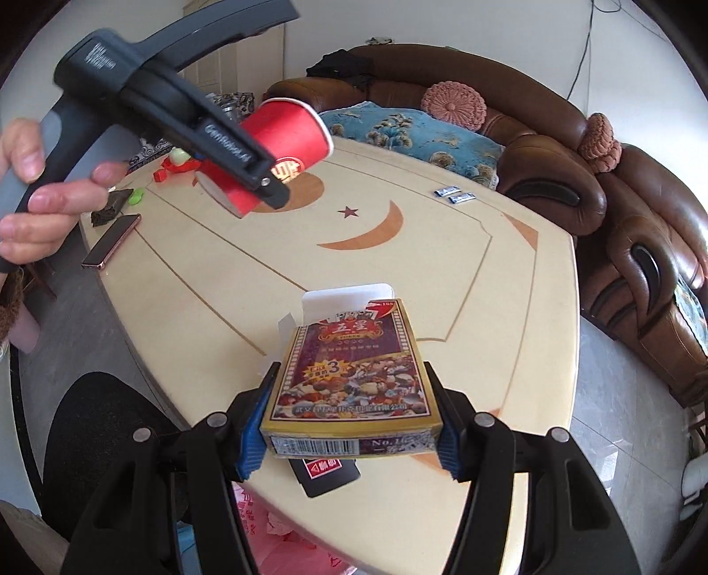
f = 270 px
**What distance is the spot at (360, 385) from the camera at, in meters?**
around 0.095 meters

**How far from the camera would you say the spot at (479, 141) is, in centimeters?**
around 103.1 centimeters

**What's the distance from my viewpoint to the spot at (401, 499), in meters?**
around 0.198 meters

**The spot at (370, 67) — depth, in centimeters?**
around 130.2 centimeters

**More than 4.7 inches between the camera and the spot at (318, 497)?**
yep

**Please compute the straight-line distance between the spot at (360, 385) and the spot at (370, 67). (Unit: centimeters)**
around 196.5 centimeters

